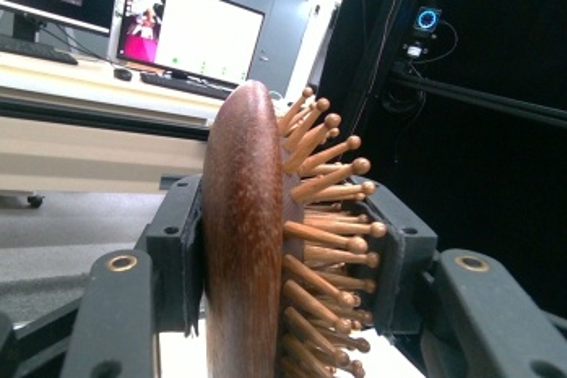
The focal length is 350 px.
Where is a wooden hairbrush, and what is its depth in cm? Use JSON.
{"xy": [288, 310], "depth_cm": 8.8}
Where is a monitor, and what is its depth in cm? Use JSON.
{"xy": [189, 33], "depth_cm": 153.9}
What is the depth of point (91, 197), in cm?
191.3
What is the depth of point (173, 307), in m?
0.082
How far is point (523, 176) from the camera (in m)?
1.006
